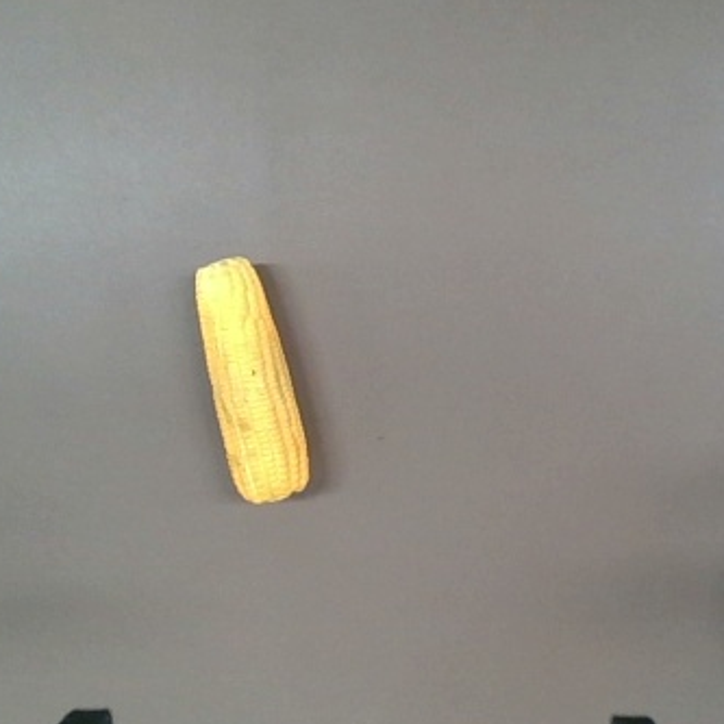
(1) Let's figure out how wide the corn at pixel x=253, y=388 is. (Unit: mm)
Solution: 47
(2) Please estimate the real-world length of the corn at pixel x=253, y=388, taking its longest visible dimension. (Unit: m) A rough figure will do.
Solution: 0.15
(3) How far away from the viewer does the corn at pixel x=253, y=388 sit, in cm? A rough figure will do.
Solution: 52
